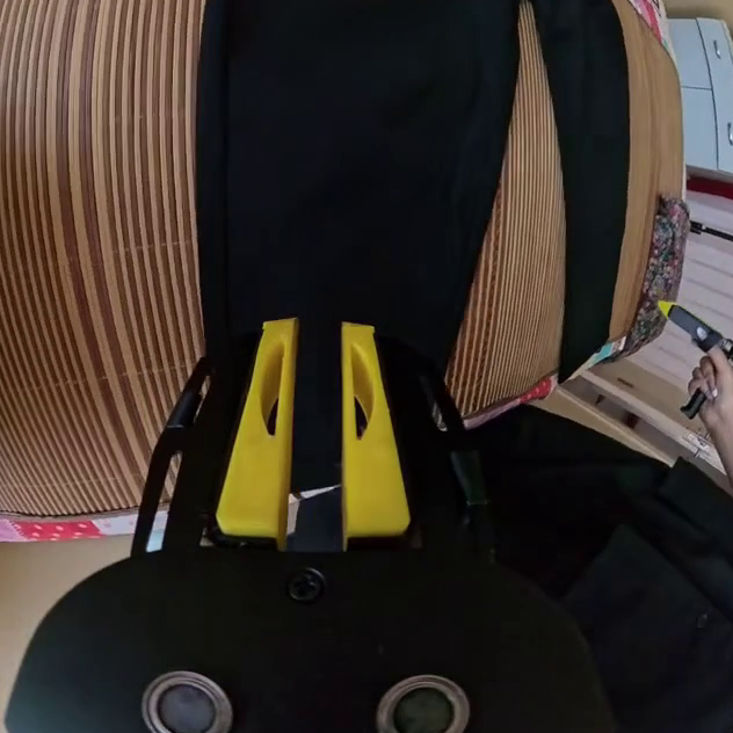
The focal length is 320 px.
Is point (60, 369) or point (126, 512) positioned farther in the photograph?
point (126, 512)

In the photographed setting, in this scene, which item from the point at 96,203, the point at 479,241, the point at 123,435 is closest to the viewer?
the point at 96,203

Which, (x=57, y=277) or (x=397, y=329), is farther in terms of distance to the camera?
(x=397, y=329)

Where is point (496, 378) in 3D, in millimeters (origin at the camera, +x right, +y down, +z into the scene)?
(199, 21, 479)

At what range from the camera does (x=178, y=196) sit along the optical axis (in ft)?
0.610

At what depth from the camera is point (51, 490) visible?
0.726 ft

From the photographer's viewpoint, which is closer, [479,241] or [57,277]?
[57,277]

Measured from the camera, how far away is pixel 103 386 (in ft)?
0.712

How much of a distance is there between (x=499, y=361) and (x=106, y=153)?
1.678 ft

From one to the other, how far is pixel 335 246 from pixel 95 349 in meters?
0.219

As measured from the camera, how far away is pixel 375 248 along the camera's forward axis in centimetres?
27.6

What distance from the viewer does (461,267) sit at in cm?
34.1

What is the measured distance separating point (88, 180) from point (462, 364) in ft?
1.431

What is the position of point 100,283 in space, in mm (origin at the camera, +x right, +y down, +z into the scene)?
(-197, -58, 183)

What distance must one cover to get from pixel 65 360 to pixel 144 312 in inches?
3.27

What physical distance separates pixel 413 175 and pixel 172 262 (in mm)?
225

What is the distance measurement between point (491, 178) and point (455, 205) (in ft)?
0.211

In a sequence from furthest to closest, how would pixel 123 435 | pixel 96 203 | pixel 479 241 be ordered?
pixel 479 241, pixel 123 435, pixel 96 203

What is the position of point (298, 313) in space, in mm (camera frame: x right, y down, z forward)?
(-56, -43, 261)

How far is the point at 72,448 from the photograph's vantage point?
221mm

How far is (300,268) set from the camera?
0.813 feet

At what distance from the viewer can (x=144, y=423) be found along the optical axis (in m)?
0.250

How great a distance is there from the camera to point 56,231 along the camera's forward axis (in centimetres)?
14.8
